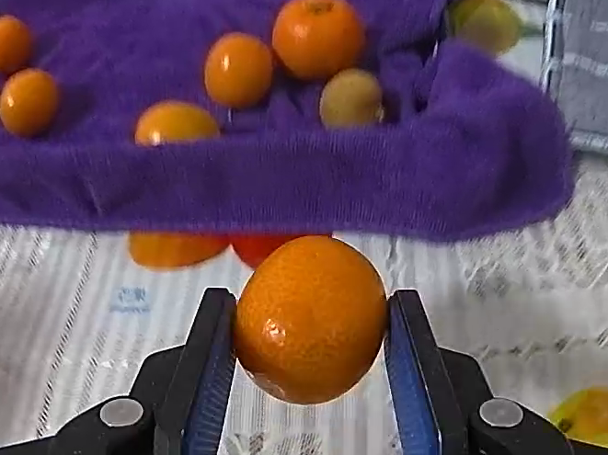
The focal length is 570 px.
Q1. Suppose a lens blur is added that grows stronger with distance from the camera. Which of the oval orange fruit @ (164, 122) or the large orange @ (312, 309) would be less blurred?
A1. The large orange

Q2. If you removed whichever of the oval orange fruit @ (164, 122) or the large orange @ (312, 309) is further left in the image, which would remain?
A2. The large orange

Q3. If the oval orange fruit @ (164, 122) had been mistakenly moved to exactly where the large orange @ (312, 309) is, which way would it need to go back in the image, right or left?
A3. Left

